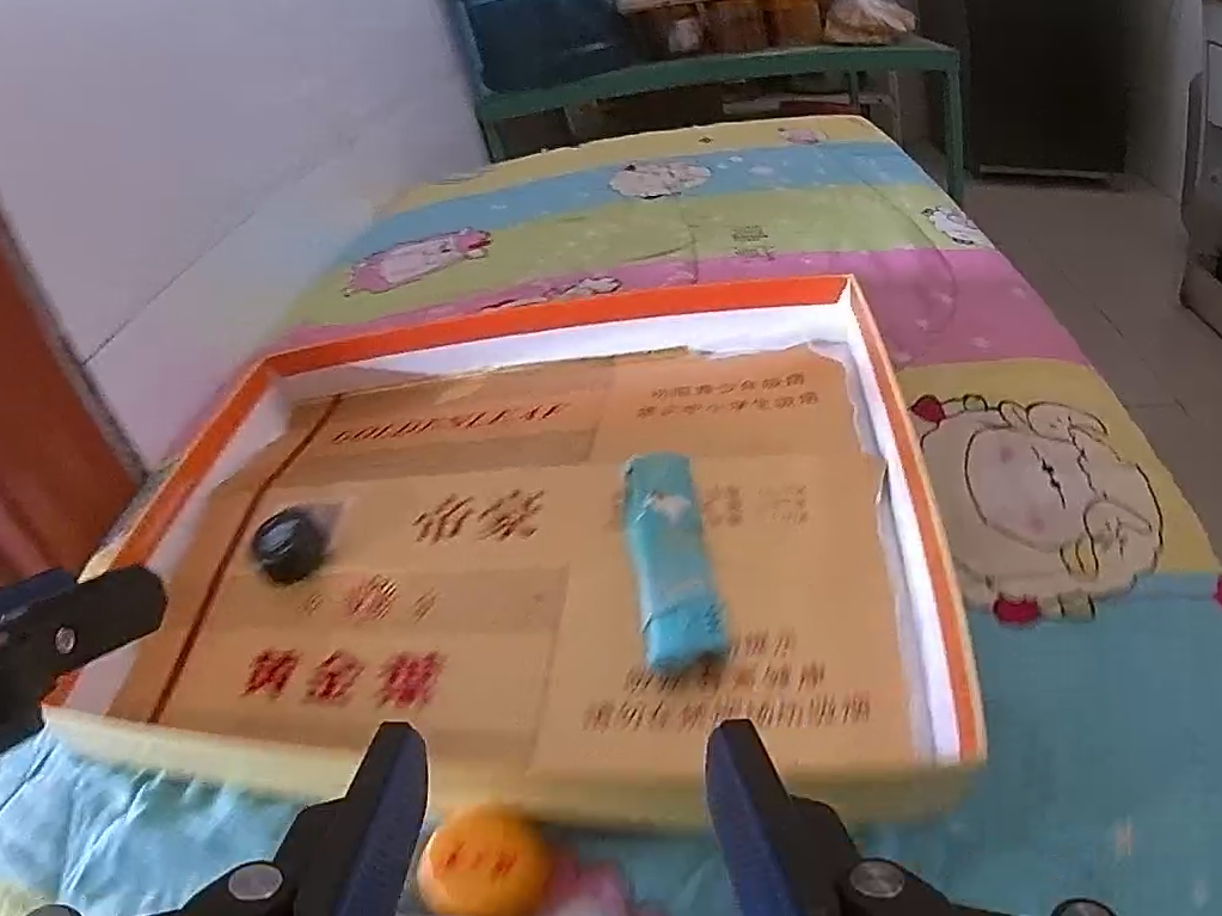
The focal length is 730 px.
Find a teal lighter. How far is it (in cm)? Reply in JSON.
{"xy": [673, 560], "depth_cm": 21.9}
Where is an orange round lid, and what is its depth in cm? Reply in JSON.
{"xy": [487, 865], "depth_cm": 16.5}
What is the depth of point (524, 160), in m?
0.696
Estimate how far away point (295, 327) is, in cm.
47.9
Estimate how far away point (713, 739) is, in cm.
11.7
